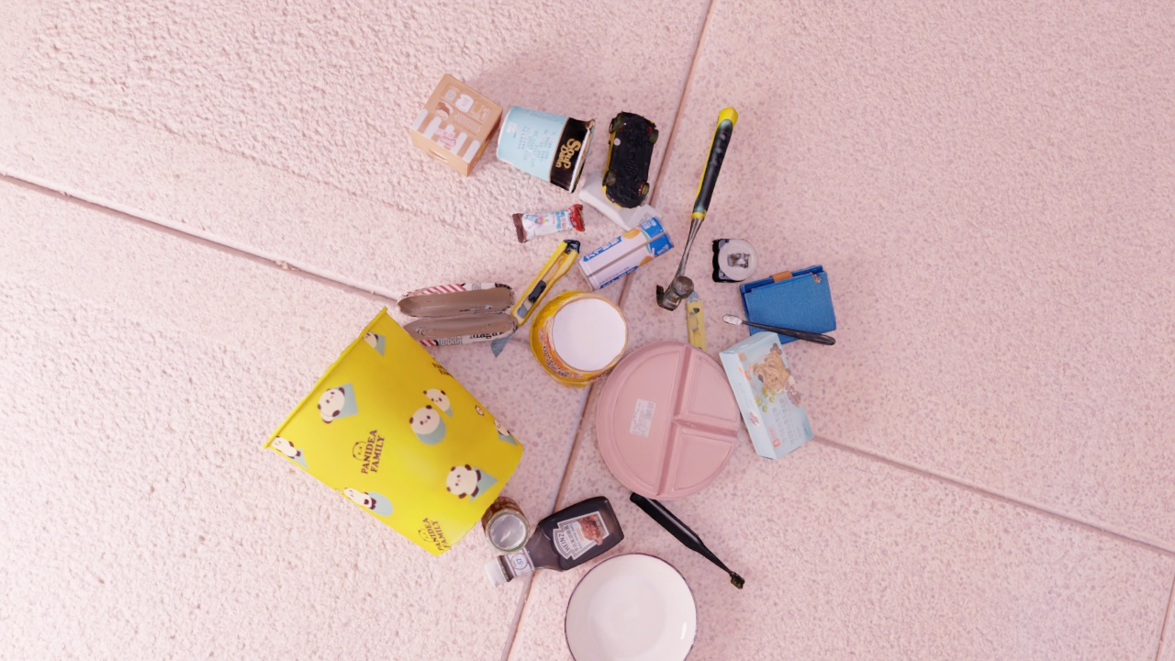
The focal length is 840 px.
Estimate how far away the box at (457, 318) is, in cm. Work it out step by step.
Opposite edges: (400, 311), (513, 300)
True span ≈ 15.8 cm
Span in the image = sqrt((513 - 400)^2 + (311 - 300)^2) = 114 px
Depth = focal length * true span / span in the image = 840 * 15.8 / 114 = 116.4 cm
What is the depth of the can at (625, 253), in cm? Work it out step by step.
Opposite edges: (584, 277), (665, 230)
True span ≈ 13.3 cm
Span in the image = sqrt((665 - 584)^2 + (277 - 230)^2) = 94 px
Depth = focal length * true span / span in the image = 840 * 13.3 / 94 = 118.9 cm
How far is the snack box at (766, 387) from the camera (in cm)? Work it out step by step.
Opposite edges: (745, 338), (788, 453)
True span ≈ 17.8 cm
Span in the image = sqrt((788 - 745)^2 + (453 - 338)^2) = 123 px
Depth = focal length * true span / span in the image = 840 * 17.8 / 123 = 121.6 cm
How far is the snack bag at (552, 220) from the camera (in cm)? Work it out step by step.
Opposite edges: (515, 228), (582, 218)
True span ≈ 9.8 cm
Span in the image = sqrt((582 - 515)^2 + (228 - 218)^2) = 68 px
Depth = focal length * true span / span in the image = 840 * 9.8 / 68 = 121.1 cm
